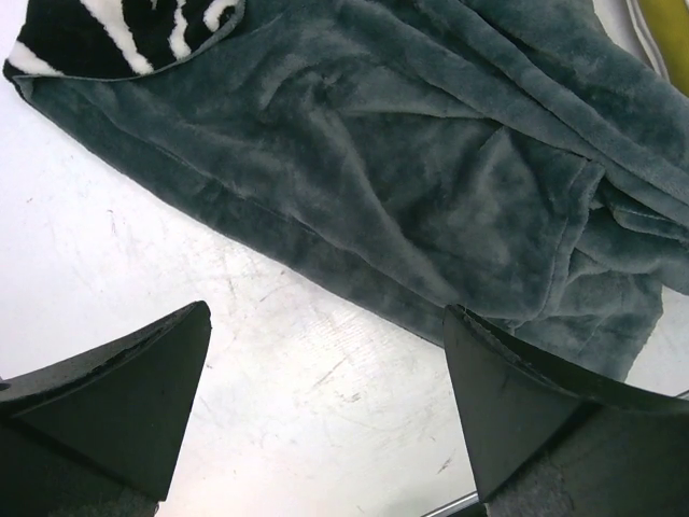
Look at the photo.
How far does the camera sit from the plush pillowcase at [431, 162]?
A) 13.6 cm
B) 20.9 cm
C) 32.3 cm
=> C
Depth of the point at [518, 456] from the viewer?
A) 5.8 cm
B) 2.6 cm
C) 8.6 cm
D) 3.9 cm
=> C
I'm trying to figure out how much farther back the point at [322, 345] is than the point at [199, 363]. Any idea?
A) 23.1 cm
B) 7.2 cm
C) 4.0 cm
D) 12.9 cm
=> A
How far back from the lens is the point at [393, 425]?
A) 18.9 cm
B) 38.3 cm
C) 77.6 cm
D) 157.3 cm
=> B
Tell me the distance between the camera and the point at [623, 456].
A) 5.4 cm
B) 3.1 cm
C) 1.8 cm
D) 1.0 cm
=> A
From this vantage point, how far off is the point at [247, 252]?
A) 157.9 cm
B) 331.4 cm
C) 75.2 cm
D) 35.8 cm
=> D
